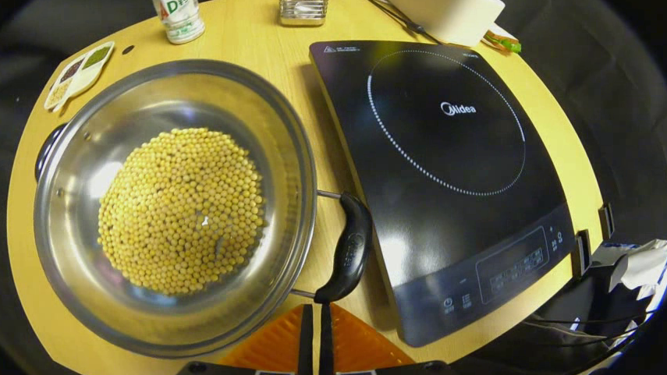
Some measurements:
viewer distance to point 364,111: 0.216 m.
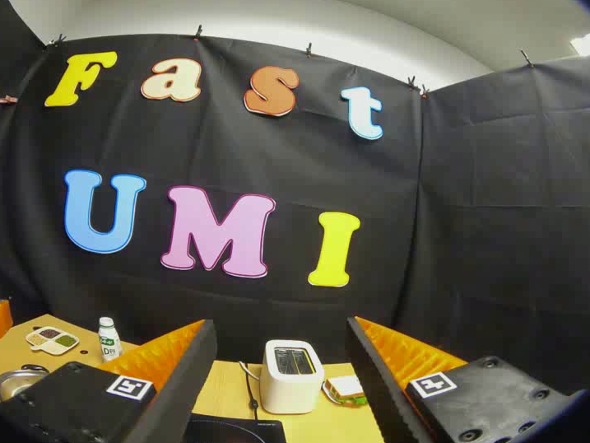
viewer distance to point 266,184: 0.969 m.
